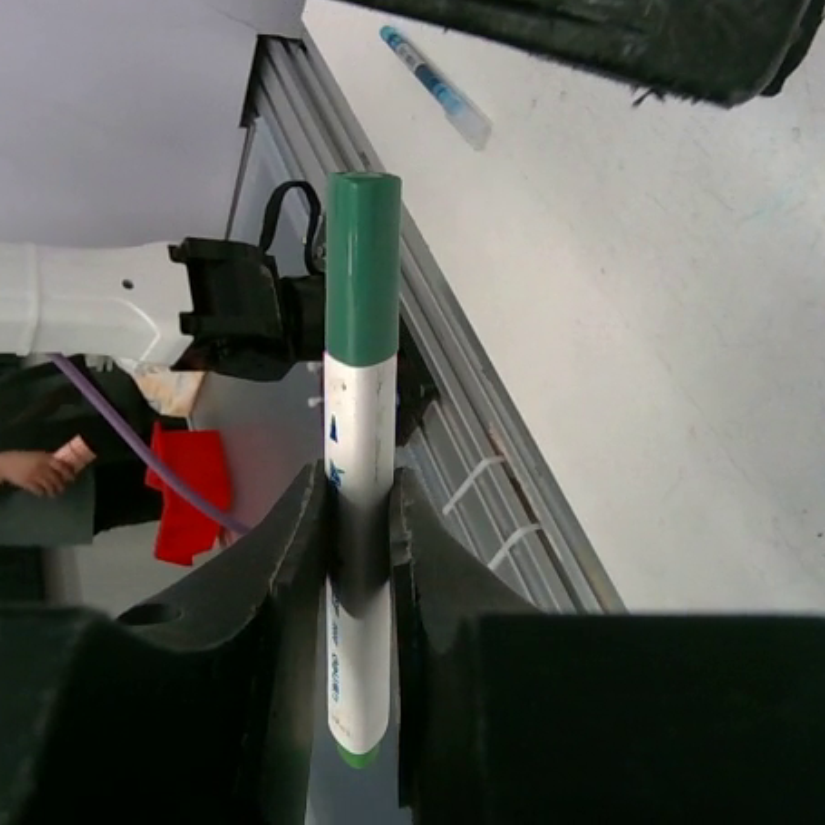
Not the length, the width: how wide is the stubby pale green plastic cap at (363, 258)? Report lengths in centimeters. Approximately 1.2 cm
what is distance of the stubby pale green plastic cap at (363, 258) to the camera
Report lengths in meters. Approximately 0.115 m
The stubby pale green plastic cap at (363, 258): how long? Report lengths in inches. Approximately 1.2 in
